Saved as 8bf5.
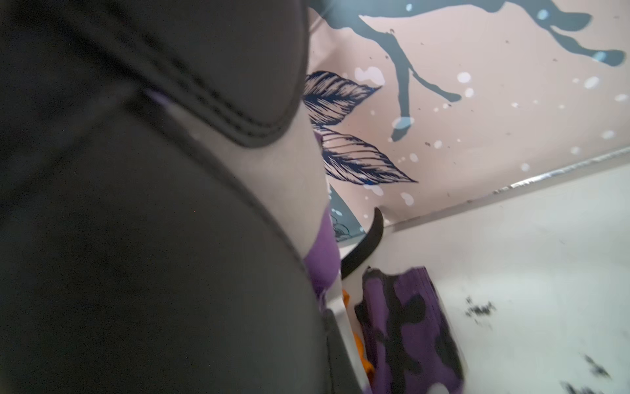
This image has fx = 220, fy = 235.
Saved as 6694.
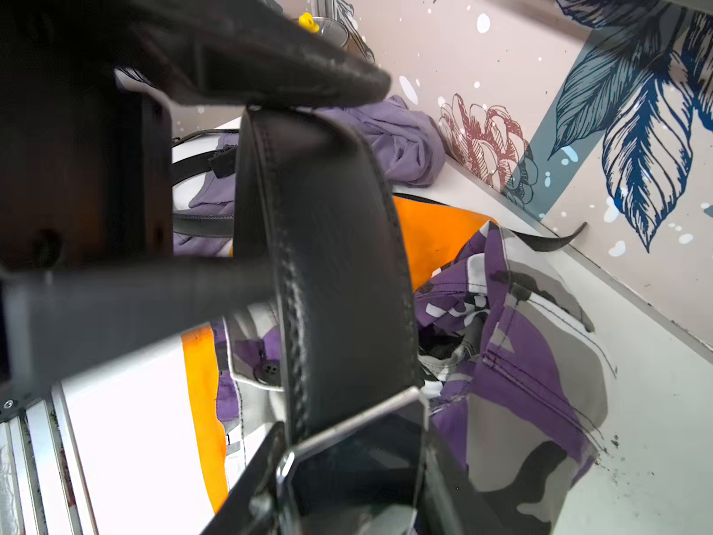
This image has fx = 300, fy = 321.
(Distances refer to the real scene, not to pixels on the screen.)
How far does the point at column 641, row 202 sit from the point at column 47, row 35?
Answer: It comes to 59.8 cm.
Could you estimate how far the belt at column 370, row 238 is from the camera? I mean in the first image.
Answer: It's roughly 39.9 cm from the lens.
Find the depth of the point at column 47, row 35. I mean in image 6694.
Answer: 6.0 cm or so.
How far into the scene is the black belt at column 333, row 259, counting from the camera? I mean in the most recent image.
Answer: Maybe 7.1 cm.
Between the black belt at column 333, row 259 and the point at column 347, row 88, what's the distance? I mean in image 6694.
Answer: Straight line: 4.5 cm.
